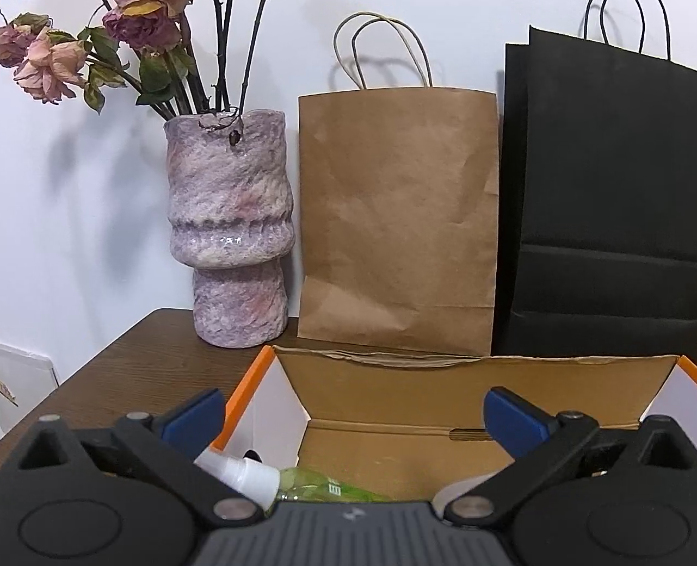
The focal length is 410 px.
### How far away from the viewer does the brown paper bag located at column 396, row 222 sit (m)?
0.395

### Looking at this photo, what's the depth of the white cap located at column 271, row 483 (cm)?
16.2

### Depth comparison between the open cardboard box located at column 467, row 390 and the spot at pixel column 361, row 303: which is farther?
spot at pixel column 361, row 303

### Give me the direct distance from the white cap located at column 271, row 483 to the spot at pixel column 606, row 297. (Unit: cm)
34.1

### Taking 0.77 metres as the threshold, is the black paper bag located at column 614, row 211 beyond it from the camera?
nope

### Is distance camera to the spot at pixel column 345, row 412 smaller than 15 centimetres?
nope

